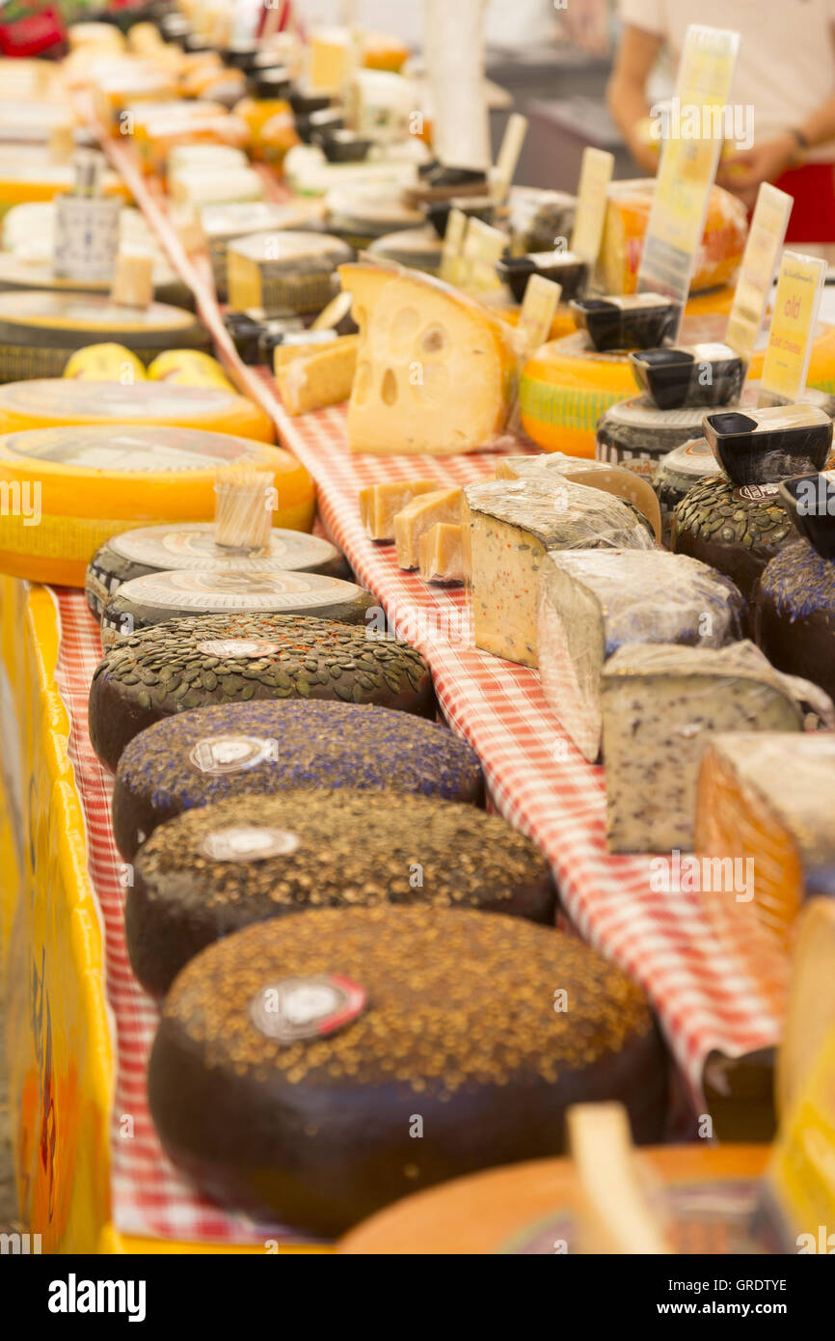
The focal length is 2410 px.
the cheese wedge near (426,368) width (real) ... 0.5 feet
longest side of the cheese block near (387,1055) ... 0.8 feet
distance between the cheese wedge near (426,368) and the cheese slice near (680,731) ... 2.4 feet
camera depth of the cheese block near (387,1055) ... 3.9 feet
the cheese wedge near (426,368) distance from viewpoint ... 6.4 feet
